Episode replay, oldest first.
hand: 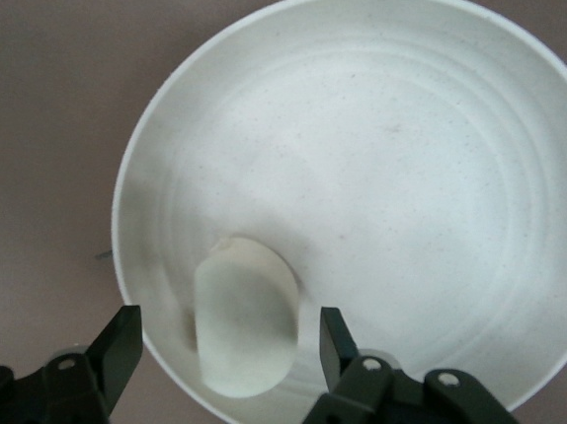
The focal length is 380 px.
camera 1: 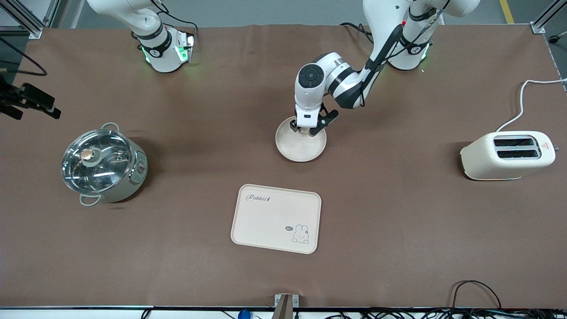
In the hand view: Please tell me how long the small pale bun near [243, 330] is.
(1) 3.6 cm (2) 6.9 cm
2
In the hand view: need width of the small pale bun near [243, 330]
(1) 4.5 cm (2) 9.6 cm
1
